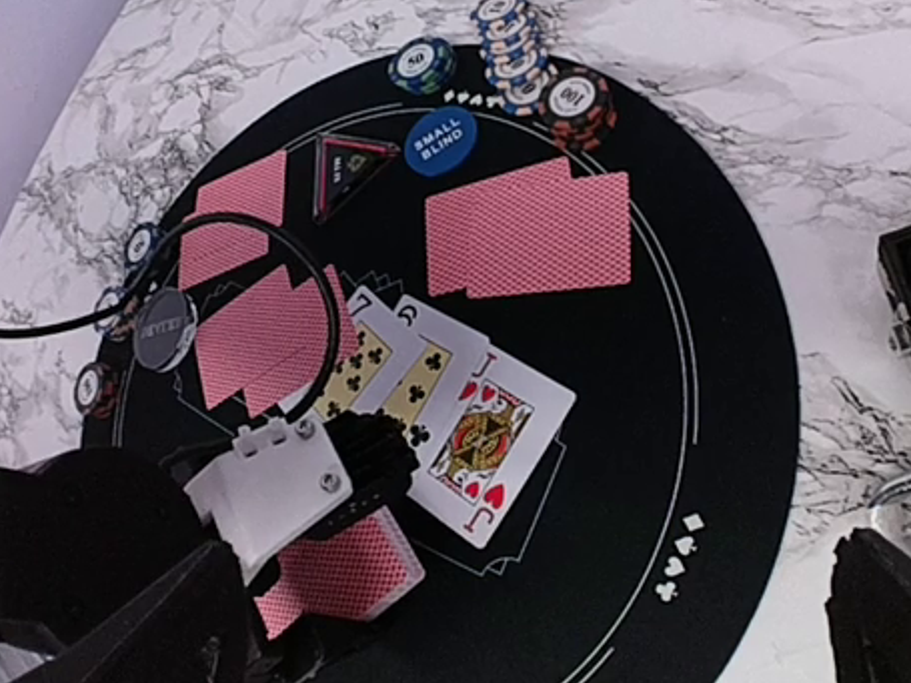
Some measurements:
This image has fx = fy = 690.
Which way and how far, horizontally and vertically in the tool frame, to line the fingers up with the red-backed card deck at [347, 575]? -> left by 85 millimetres / down by 174 millimetres
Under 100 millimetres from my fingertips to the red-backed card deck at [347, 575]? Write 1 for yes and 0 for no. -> 0
